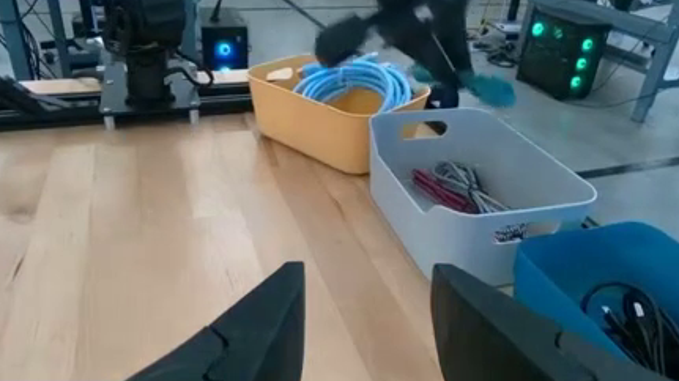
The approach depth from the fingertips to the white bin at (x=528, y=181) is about 35 centimetres.
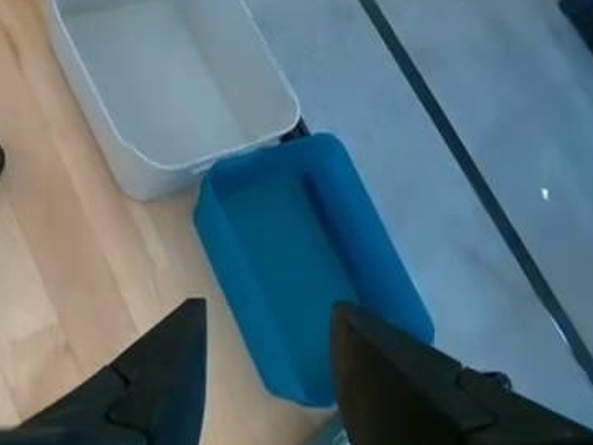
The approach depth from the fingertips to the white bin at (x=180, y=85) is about 39 centimetres.
